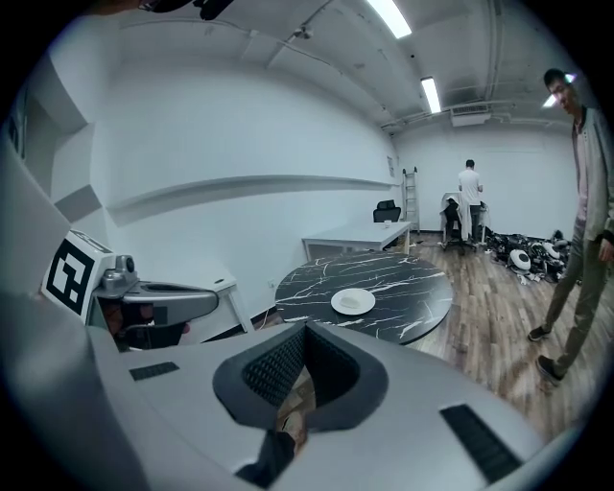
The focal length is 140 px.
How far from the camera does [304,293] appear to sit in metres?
0.603

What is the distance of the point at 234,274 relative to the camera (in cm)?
129.1

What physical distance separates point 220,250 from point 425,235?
435.2cm

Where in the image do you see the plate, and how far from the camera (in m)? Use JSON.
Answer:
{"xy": [352, 301], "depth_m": 0.479}

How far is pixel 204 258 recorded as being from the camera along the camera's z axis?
1.117 m

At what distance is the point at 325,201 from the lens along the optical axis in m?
1.960

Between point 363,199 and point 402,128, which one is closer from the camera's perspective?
point 363,199

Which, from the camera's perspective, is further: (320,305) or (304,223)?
(304,223)

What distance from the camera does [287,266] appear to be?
1645 millimetres

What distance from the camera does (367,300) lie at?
0.466m

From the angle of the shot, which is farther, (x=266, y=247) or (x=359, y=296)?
(x=266, y=247)

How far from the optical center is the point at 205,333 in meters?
1.110

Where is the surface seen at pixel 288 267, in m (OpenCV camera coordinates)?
(-0.230, 0.244, 1.656)

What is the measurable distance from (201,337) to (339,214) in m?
2.290

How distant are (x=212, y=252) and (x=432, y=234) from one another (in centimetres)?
461.8

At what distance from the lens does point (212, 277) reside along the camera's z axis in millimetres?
894

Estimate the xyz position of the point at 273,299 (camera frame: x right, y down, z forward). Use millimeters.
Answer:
(-389, 609, 1567)

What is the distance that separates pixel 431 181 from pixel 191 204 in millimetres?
4841
